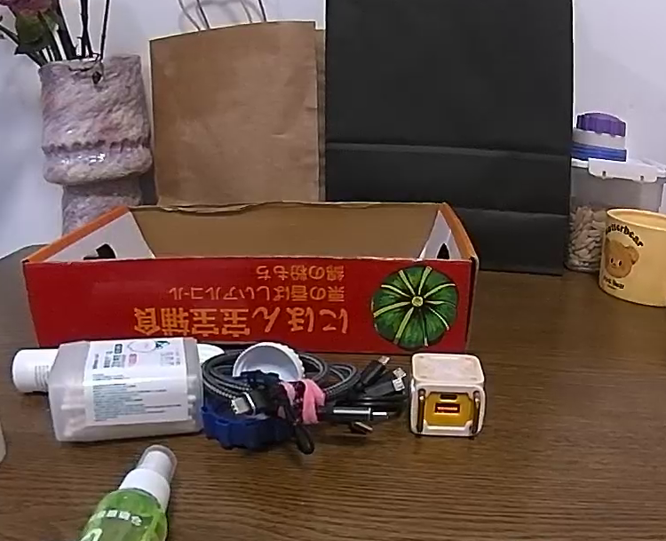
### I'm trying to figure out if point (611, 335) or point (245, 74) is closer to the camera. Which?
point (611, 335)

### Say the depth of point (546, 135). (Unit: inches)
25.2 inches

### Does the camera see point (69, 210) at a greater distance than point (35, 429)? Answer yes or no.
yes

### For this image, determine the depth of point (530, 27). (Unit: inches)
24.3 inches

